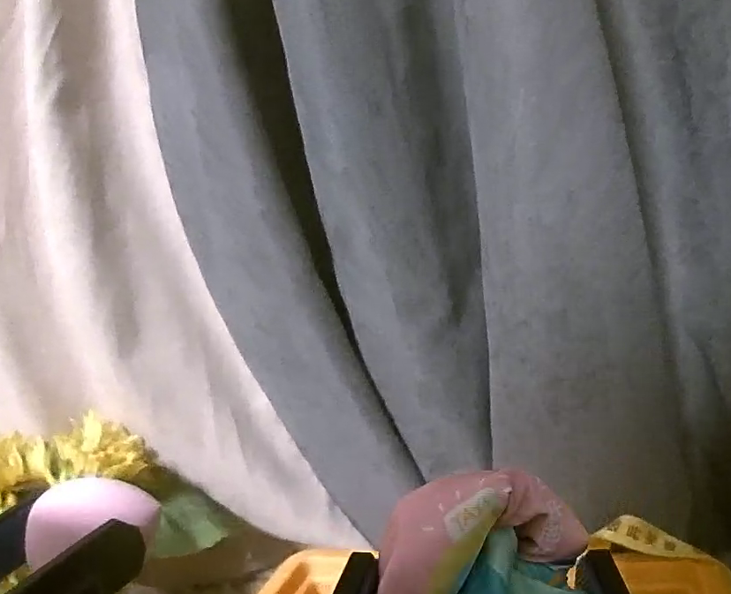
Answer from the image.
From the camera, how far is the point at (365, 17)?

30.8 cm, roughly.

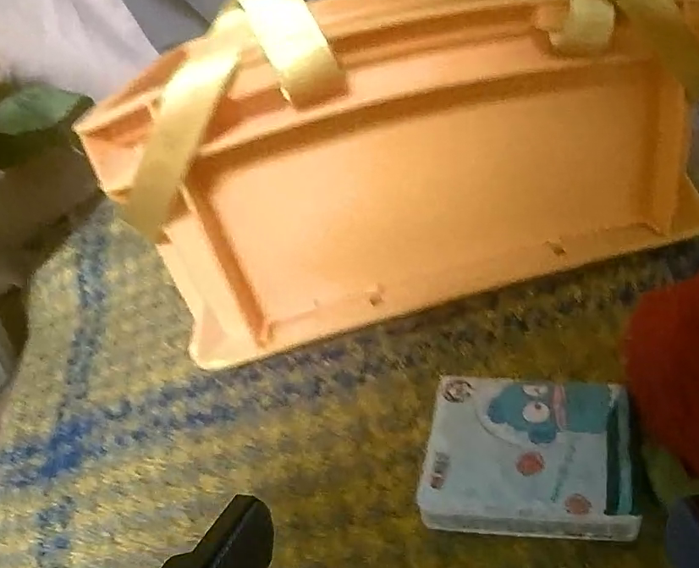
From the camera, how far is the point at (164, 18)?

38.1 cm, roughly.

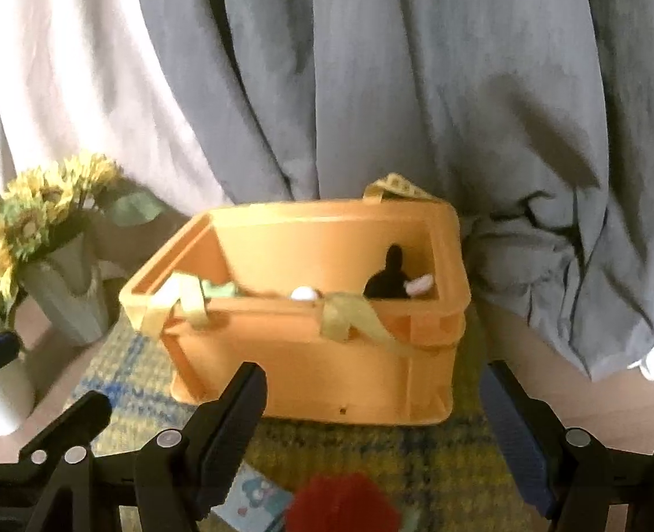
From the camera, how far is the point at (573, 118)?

23.8 cm, roughly.

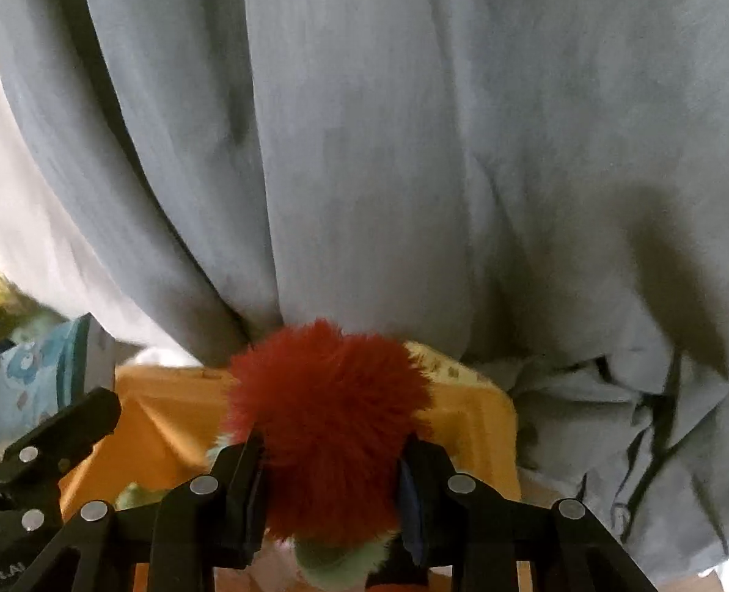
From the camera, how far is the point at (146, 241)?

22.1 cm, roughly.

